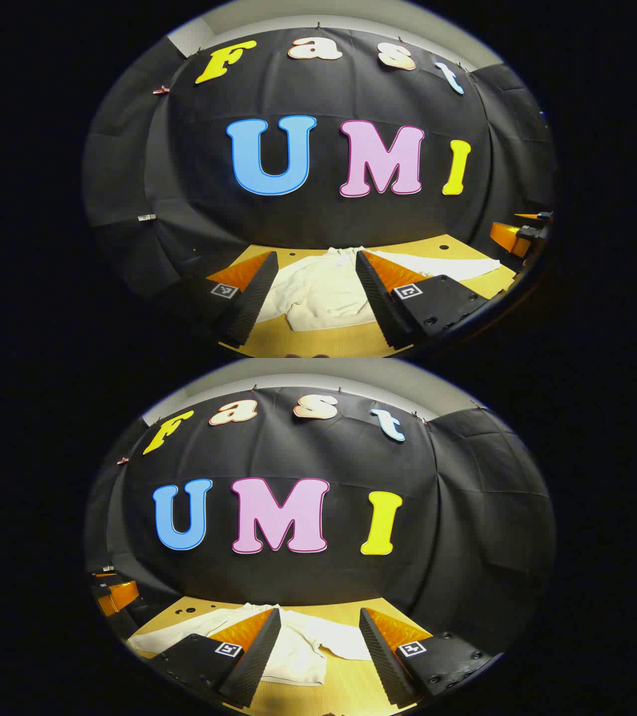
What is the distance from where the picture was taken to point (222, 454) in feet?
1.455

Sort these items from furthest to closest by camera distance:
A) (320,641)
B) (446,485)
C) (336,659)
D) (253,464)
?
(446,485) → (253,464) → (320,641) → (336,659)

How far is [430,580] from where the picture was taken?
2.179 ft

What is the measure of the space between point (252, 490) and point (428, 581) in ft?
3.092

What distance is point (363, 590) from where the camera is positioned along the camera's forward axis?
72.8cm

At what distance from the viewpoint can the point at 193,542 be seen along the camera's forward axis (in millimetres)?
491

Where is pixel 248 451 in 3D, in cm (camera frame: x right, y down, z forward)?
(-26.5, -38.2, 46.8)

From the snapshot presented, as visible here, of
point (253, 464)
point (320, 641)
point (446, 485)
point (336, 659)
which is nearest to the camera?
point (336, 659)

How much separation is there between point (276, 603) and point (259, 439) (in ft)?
2.650

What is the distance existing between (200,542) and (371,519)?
0.706m

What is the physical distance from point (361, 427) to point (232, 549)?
83.0 centimetres

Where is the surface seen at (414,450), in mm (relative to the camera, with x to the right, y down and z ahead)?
(525, -572, 620)

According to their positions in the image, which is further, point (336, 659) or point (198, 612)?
point (198, 612)

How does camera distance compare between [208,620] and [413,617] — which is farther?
[413,617]

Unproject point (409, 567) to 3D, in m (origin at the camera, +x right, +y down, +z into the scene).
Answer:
(0.477, 0.161, 0.735)

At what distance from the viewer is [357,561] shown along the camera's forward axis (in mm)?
668

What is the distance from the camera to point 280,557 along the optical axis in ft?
1.962

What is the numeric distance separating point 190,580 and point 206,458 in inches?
25.20

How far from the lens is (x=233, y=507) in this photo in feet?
1.657

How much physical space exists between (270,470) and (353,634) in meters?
0.742

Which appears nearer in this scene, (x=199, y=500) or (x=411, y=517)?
(x=199, y=500)

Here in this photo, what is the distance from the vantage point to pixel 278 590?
653 mm

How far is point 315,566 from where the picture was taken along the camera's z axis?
639 mm
